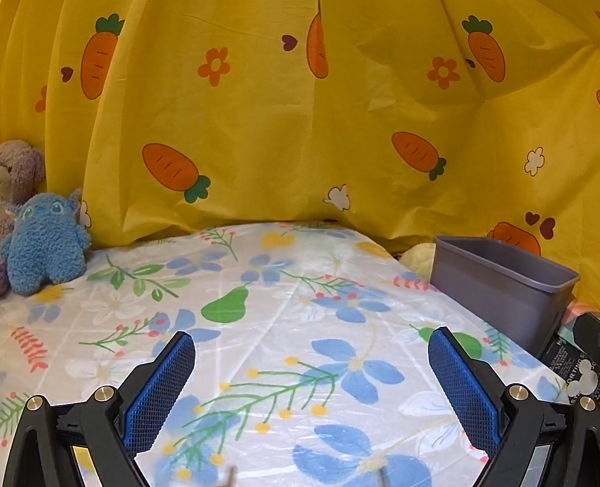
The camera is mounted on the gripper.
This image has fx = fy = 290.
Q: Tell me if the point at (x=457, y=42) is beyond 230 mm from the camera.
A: yes
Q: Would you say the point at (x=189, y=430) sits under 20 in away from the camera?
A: yes
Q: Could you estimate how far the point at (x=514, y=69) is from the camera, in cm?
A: 42 cm
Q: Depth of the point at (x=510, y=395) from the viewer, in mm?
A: 57 mm
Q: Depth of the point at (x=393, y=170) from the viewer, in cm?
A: 65 cm
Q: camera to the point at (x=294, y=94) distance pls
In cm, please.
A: 46 cm
